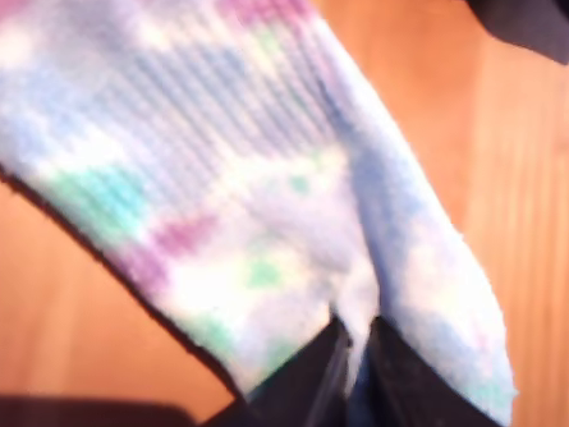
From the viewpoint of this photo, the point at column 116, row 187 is 11.8 cm away.
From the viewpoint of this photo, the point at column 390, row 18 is 14.4 cm away.
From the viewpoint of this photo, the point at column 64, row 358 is 11.9 cm away.
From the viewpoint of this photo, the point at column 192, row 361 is 12.4 cm away.
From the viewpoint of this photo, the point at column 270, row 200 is 12.4 cm away.
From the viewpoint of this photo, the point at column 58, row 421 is 11.8 cm away.
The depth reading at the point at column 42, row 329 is 11.9 cm.
